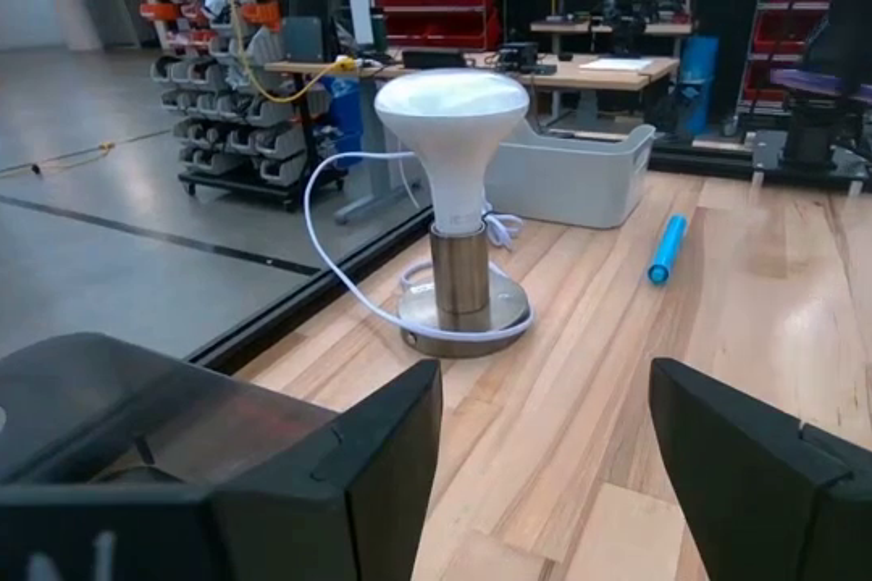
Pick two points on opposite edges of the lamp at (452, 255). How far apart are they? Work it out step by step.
Real size ≈ 18.5 cm
Endpoints: (452, 70), (452, 355)
Size in the image = 355 - 70 = 285 px
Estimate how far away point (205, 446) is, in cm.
25.7
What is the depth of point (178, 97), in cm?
306.6
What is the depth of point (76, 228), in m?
2.897
